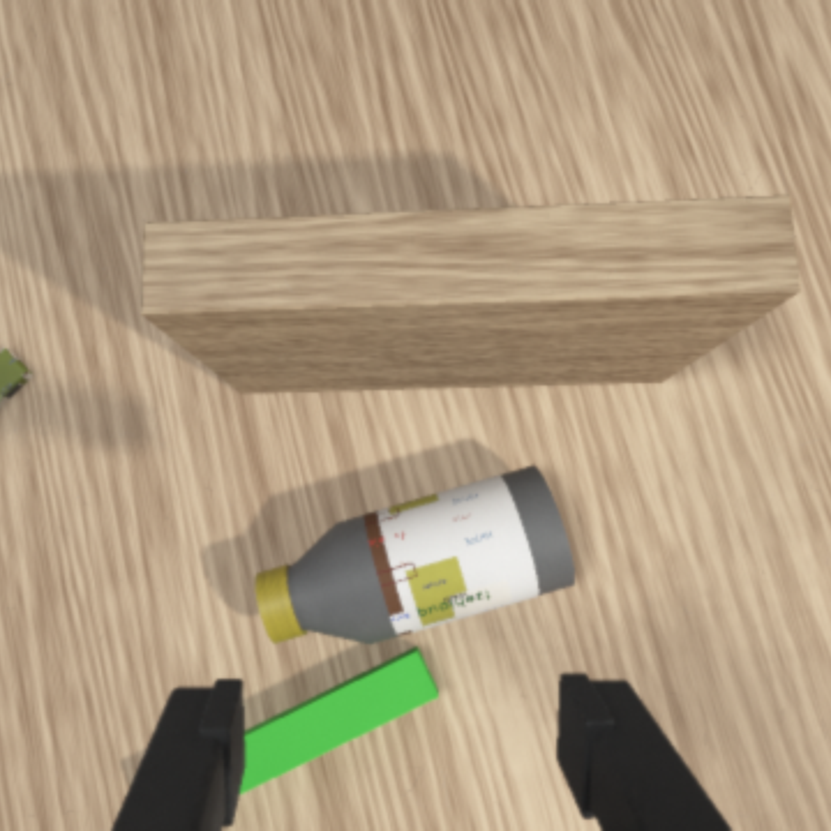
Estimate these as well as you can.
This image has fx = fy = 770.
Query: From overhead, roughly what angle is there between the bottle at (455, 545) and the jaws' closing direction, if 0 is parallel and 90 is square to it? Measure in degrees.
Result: 15°
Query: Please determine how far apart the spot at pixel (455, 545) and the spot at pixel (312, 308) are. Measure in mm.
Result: 115 mm
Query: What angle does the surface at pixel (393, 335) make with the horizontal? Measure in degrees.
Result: 90°
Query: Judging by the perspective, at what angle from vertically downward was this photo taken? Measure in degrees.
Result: 9°
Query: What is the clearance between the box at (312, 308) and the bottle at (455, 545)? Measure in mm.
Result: 39 mm
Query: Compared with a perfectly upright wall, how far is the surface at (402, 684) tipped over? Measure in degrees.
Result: 90°
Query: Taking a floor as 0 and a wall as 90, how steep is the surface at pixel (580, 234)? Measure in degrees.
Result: 0°
